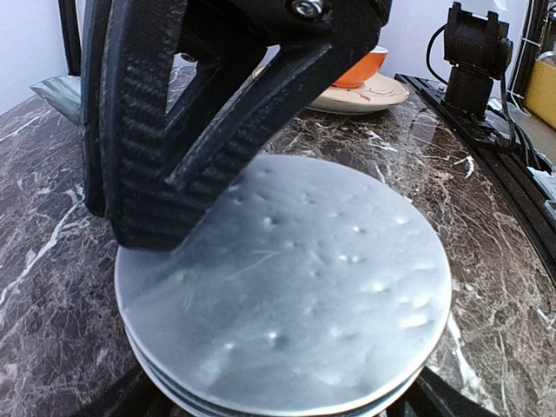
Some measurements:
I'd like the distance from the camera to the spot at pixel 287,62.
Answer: 2.6 inches.
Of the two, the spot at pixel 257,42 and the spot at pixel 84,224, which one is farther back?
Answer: The spot at pixel 84,224.
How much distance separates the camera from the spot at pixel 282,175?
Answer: 3.6 inches.
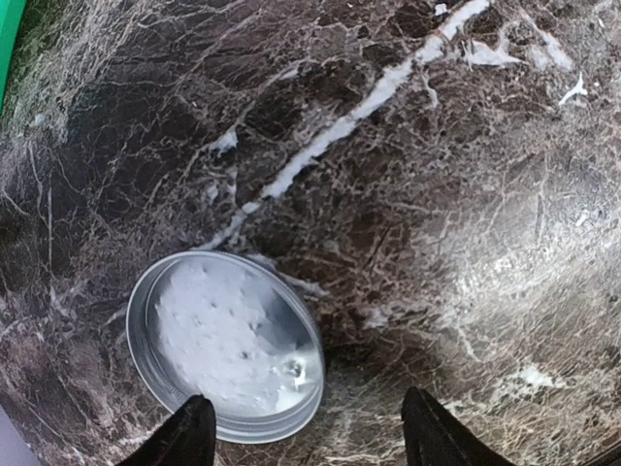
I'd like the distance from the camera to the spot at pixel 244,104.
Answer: 4.3 inches.
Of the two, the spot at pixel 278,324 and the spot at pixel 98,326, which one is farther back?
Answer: The spot at pixel 98,326.
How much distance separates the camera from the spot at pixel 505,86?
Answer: 3.5 inches.
